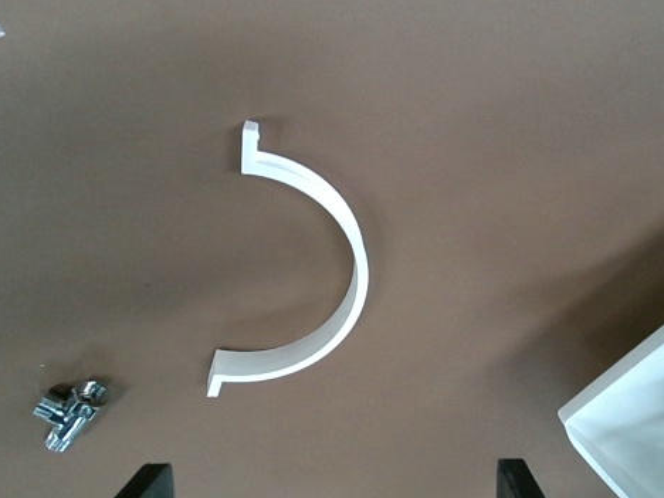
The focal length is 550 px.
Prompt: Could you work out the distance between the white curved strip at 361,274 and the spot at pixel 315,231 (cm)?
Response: approximately 4.1 centimetres

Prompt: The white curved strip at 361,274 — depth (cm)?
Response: approximately 36.0 centimetres

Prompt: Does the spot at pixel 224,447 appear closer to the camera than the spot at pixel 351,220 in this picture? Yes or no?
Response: no

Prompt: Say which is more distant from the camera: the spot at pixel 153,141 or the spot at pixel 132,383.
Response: the spot at pixel 132,383

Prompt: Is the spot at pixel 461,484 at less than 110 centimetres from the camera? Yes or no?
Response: yes

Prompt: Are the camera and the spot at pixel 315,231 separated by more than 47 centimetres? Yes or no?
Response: no

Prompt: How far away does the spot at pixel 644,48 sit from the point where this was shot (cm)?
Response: approximately 32.5 centimetres

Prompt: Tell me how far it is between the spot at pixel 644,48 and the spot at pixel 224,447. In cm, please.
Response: approximately 41.4 centimetres

